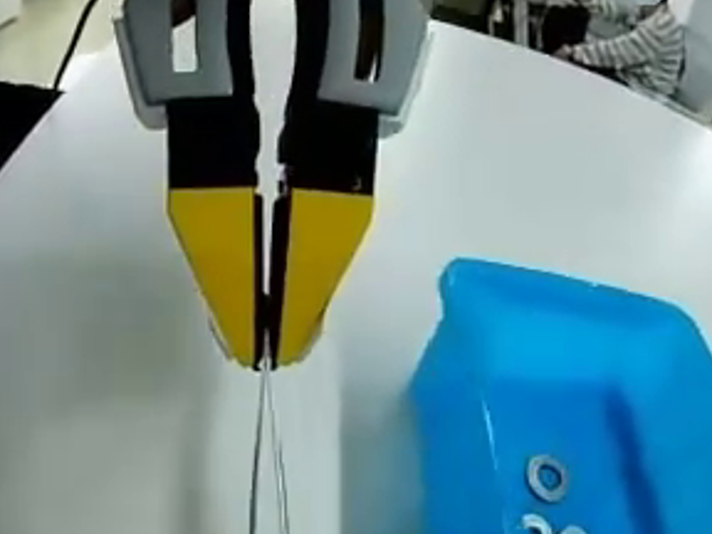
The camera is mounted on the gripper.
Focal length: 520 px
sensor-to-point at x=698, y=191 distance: 484 mm
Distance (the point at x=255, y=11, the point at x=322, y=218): 521 mm
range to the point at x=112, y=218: 229 mm
